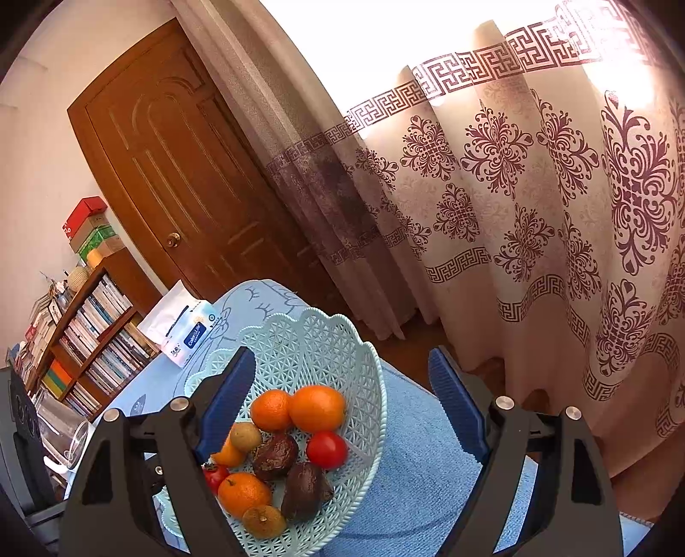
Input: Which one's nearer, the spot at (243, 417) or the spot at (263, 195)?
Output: the spot at (243, 417)
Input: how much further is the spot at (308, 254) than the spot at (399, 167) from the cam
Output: 866 millimeters
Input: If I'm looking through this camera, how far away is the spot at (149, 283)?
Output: 1103 millimeters
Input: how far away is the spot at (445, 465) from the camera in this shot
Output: 115 millimeters
